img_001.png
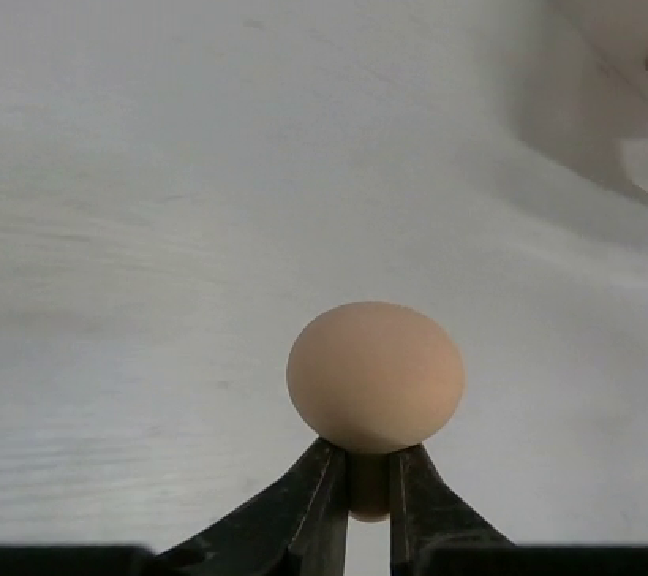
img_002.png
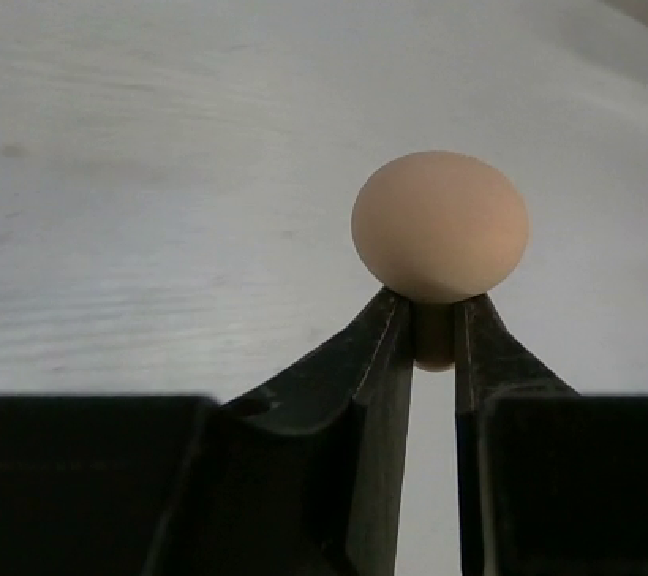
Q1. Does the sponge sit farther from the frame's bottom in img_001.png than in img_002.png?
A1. No

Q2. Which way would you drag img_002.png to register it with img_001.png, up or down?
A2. Down

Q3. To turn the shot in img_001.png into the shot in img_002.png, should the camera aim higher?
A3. No

